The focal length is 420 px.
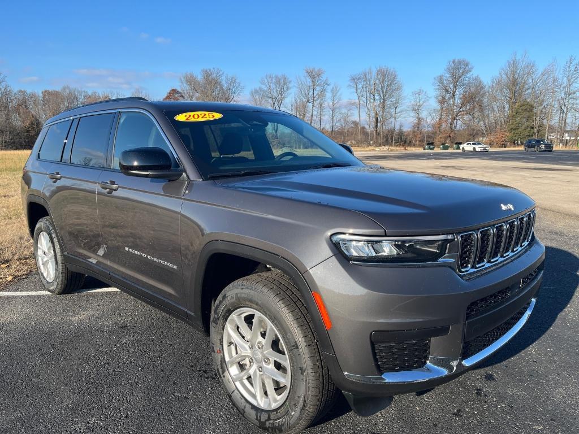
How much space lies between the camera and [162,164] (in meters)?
2.66

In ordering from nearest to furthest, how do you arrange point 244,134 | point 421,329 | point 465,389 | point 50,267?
point 421,329, point 465,389, point 244,134, point 50,267

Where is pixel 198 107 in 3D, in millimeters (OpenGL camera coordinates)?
(-713, 864, -3307)

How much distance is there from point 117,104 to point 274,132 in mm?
1314

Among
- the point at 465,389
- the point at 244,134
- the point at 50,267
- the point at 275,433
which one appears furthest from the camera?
the point at 50,267

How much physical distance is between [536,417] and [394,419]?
0.81 metres

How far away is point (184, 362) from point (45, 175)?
2503 mm

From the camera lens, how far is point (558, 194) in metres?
11.6

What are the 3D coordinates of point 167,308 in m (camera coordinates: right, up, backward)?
(-0.84, -0.63, -2.90)

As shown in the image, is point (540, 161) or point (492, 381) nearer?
point (492, 381)

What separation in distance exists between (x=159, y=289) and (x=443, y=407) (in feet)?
6.45

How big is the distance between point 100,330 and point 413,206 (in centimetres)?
287

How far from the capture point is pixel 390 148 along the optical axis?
249 feet

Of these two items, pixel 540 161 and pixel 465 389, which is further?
pixel 540 161

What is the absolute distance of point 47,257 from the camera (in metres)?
4.47

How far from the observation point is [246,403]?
7.77 ft

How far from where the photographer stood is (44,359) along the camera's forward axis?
313 cm

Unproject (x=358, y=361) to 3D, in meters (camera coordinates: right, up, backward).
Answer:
(0.31, -0.65, -1.90)

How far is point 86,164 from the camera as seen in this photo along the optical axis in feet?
12.0

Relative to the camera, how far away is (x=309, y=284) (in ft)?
6.42

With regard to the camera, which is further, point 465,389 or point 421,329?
point 465,389

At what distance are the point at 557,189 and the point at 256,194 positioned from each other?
1332cm

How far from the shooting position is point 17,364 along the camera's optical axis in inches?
120
